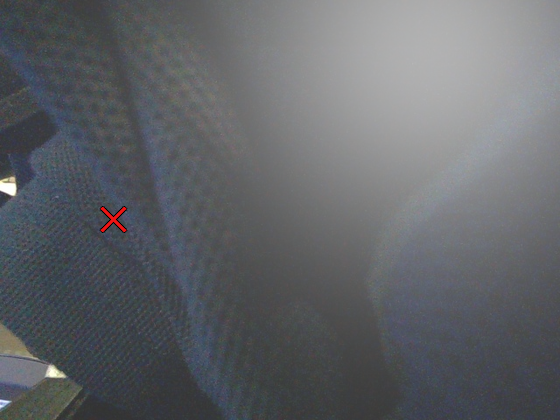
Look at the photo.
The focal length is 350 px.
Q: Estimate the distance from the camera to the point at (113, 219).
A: 6.1 cm
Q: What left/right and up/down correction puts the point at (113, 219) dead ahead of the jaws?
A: Left: 3.7 cm and up: 3.8 cm
